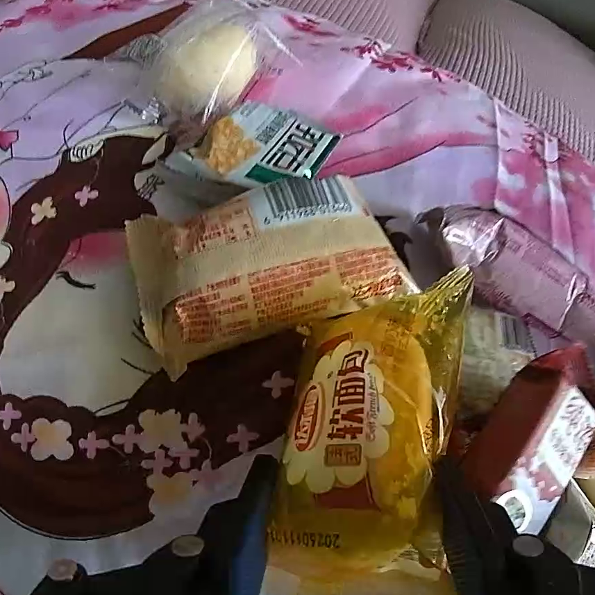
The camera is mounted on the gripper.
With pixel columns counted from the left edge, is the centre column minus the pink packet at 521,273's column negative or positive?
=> negative
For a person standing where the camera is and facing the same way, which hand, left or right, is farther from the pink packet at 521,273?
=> left
